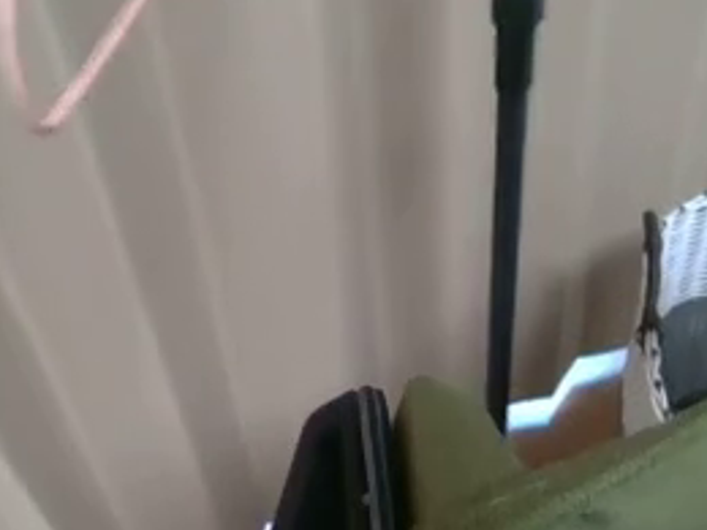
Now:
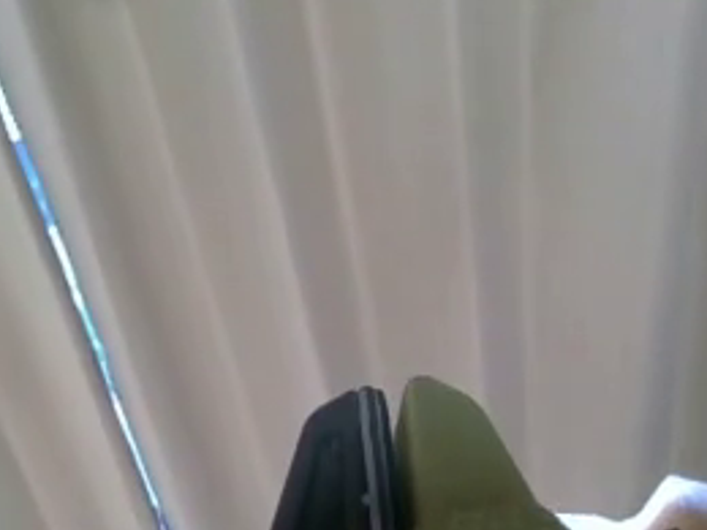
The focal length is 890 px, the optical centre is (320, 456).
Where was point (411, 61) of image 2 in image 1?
[32, 141]
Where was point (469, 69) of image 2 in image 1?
[97, 142]
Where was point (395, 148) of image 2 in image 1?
[35, 227]
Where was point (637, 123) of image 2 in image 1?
[289, 166]
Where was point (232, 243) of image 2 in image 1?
out of view
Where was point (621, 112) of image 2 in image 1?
[271, 158]
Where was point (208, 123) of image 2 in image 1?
out of view
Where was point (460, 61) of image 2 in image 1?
[85, 137]
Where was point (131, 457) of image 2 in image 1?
out of view
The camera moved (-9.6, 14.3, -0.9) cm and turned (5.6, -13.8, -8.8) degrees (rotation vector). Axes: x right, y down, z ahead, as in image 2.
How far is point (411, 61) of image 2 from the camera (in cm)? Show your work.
Same point in image 1: (32, 141)
Lens distortion: small
With the camera's turn undone = (32, 141) rotated by (-5.6, 13.8, 8.8) degrees = (301, 225)
Disparity in y = 225 - 61 = 164 px
Pixels from centre = 225 - 456 = -231 px
Depth = (focal length · move down - pixels from centre · move ahead) / disparity = (890 · 14.3 - (-231) · (-0.9)) / 164 = (12727 - 207.9) / 164 = 12519.1 / 164 = 76.3 cm
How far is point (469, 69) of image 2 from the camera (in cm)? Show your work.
Same point in image 1: (97, 142)
Lens distortion: small
With the camera's turn undone = (97, 142) rotated by (-5.6, 13.8, 8.8) degrees = (360, 231)
Disparity in y = 231 - 69 = 162 px
Pixels from centre = 231 - 456 = -225 px
Depth = (focal length · move down - pixels from centre · move ahead) / disparity = (890 · 14.3 - (-225) · (-0.9)) / 162 = (12727 - 202.5) / 162 = 12524.5 / 162 = 77.3 cm
